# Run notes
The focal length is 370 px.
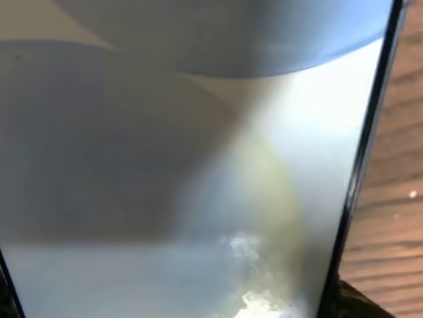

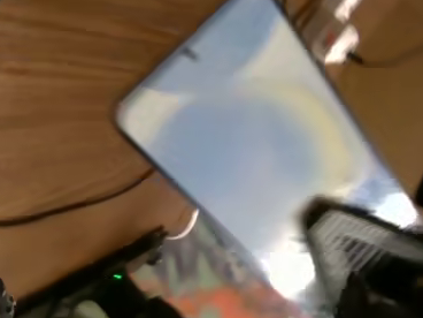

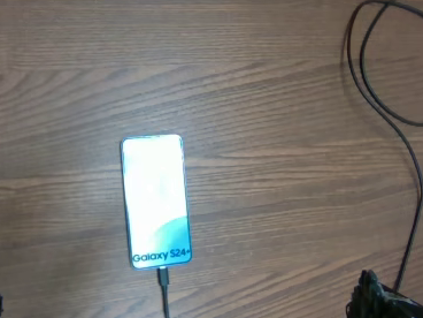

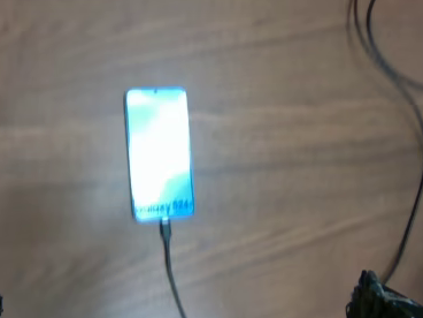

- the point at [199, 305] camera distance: 0.457 meters.
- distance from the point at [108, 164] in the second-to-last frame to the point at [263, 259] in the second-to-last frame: 0.236 meters.
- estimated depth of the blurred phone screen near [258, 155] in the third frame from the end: 0.150 meters.
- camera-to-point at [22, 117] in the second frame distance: 0.231 meters.
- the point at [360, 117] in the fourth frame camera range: 0.550 meters.
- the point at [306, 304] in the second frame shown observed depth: 0.181 meters.
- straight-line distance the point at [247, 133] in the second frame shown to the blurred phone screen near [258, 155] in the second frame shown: 0.010 meters.
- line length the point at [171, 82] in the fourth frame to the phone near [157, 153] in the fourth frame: 0.093 meters.
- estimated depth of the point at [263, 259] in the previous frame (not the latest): 0.495 meters.
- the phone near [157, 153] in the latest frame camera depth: 0.448 meters.
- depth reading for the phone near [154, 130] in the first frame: 0.065 meters.
